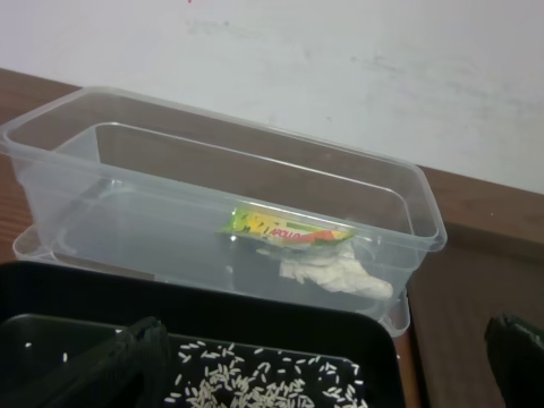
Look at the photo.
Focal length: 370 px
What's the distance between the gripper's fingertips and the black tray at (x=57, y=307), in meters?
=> 0.236
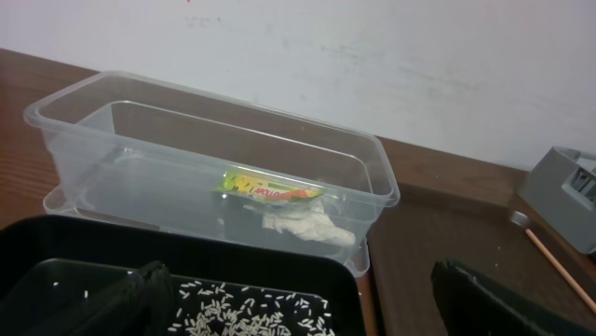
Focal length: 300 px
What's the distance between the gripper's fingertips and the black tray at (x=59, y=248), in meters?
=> 0.243
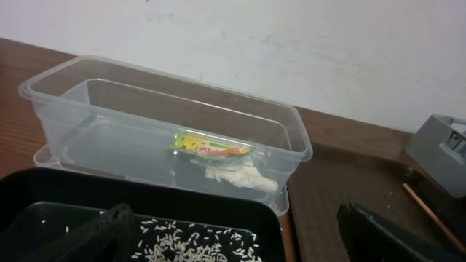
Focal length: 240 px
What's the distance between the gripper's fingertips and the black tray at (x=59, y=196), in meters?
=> 0.237
